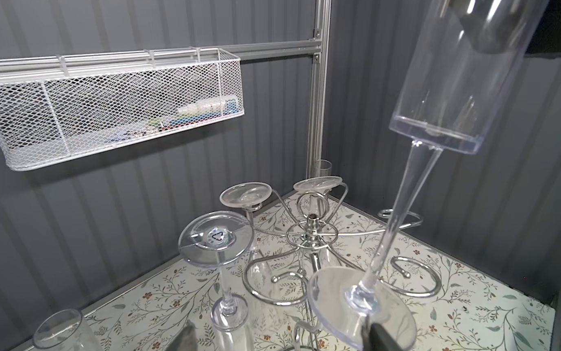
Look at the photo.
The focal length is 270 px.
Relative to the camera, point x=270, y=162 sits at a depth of 90.3 centimetres.
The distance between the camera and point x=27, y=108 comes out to 35.3 centimetres.
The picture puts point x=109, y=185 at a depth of 57.2 centimetres.
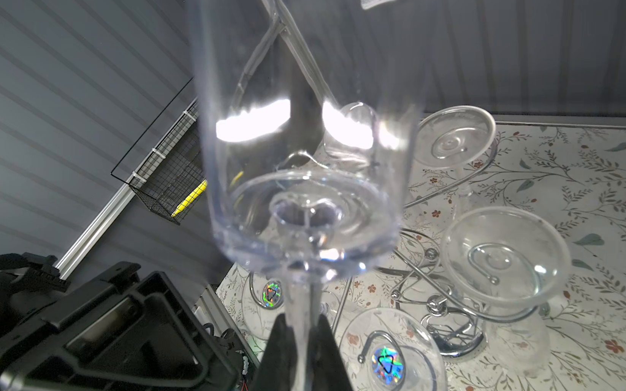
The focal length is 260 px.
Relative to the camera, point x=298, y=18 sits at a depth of 13.3 centimetres.
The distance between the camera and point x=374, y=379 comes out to 18.3 centimetres.
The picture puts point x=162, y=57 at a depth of 62.5 centimetres.
